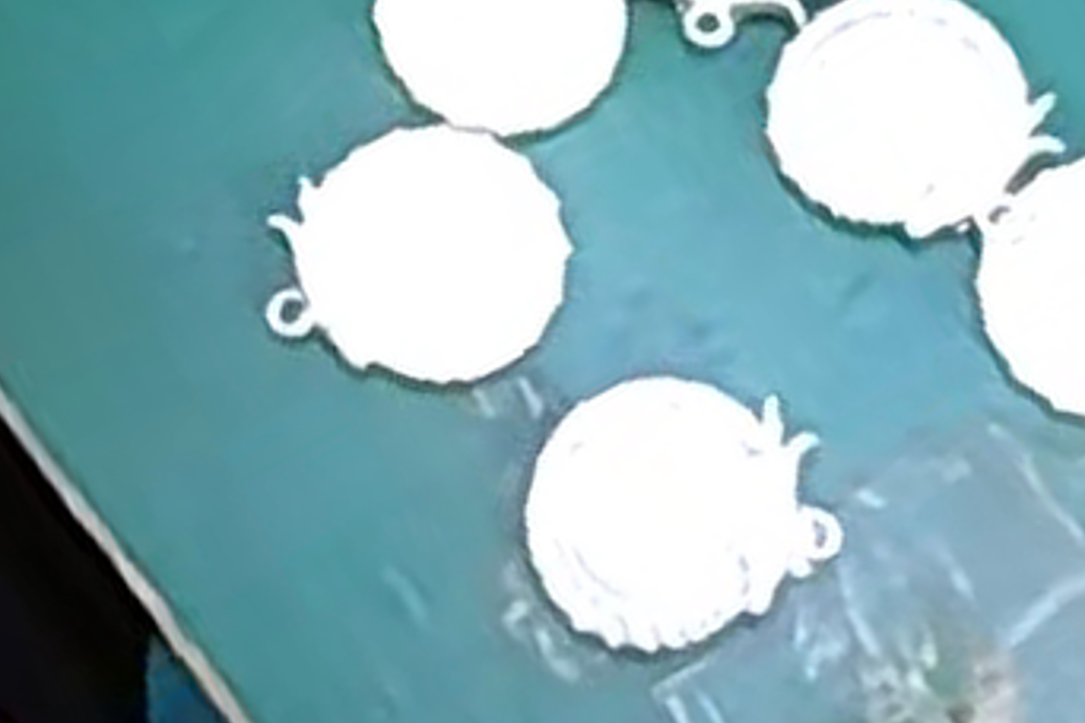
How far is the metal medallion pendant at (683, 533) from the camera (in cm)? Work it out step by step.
Edge pixels: (523, 527), (841, 529)
Physical size ≈ 3.3 cm
Size in pixels = √((841 − 523)² + (529 − 527)²) = 318 px
Focal length ≈ 2450 px
Distance from the camera = focal length × physical size / size in pixels = 2450 × 3.3 / 318 = 25.4 cm
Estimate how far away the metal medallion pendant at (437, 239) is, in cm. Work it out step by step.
Edge pixels: (270, 224), (565, 224)
Physical size ≈ 3.2 cm
Size in pixels = 565 − 270 = 295 px
Distance from the camera = focal length × physical size / size in pixels = 2450 × 3.2 / 295 = 26.6 cm
